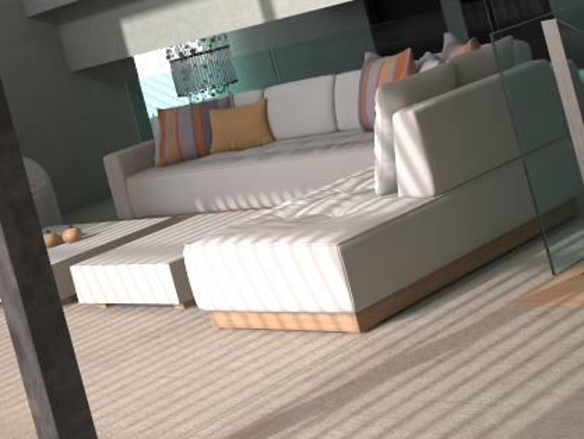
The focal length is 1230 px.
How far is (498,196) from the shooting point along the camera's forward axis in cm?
535

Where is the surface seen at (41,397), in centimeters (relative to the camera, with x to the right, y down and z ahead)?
(-72, 51, 368)

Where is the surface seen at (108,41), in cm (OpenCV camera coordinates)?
(-159, -153, 1055)

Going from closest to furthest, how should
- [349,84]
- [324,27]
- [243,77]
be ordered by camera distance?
[349,84] → [243,77] → [324,27]

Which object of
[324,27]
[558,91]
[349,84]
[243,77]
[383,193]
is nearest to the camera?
[558,91]

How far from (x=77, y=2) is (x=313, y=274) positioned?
6295 millimetres

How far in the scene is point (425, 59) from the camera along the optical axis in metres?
7.26

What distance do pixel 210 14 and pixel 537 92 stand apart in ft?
16.2

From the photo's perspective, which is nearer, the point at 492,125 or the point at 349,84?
the point at 492,125

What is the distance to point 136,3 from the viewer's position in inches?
398

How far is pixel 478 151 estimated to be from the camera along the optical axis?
530 cm

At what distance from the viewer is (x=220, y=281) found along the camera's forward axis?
5321 mm

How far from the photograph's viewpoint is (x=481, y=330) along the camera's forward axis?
14.8ft

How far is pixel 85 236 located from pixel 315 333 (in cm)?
285

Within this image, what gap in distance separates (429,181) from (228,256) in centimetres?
89

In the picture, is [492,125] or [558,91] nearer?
[558,91]

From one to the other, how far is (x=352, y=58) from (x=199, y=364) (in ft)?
15.1

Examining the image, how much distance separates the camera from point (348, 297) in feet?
15.6

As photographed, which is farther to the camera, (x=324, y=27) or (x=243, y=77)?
(x=324, y=27)

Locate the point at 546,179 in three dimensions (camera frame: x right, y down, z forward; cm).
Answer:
(101, -16, 494)

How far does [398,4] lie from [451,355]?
21.5ft

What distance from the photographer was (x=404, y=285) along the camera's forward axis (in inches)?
196

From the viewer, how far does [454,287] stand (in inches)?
203
